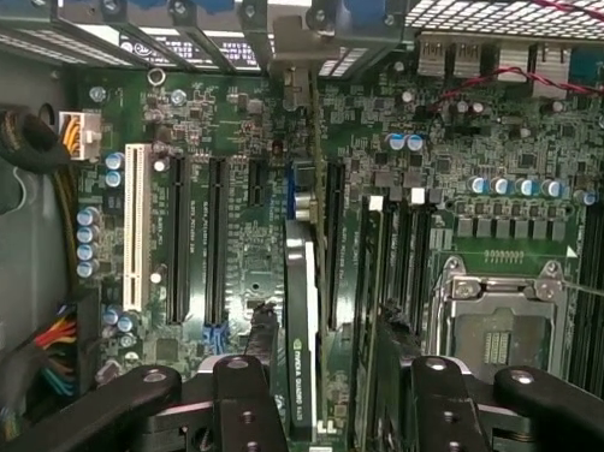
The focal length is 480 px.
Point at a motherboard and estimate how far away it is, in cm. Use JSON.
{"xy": [443, 206], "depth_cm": 25.5}
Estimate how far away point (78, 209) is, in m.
0.249
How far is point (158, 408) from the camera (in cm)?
9.0
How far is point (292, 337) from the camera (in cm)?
19.1
